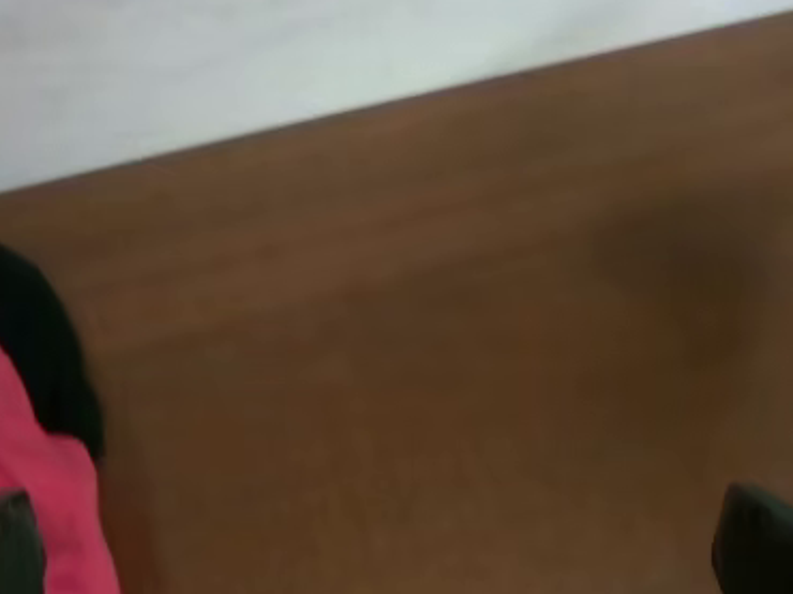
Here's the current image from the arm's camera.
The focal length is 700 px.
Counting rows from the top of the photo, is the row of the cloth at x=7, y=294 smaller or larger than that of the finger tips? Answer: smaller
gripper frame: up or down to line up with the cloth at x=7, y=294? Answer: down
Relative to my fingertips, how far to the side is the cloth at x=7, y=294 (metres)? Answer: 0.237 m to the left
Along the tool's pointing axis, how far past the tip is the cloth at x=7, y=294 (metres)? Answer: 0.316 m
